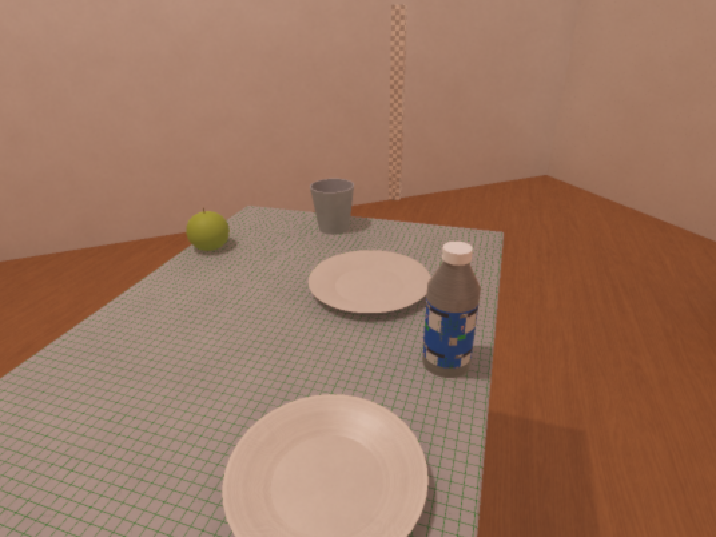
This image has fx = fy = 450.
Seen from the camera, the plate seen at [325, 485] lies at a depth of 0.397 meters.
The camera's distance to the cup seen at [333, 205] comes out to 0.833 meters.
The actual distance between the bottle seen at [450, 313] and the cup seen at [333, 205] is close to 0.419 meters.
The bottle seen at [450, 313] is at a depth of 0.476 meters.
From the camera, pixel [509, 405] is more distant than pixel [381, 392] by 0.972 meters.
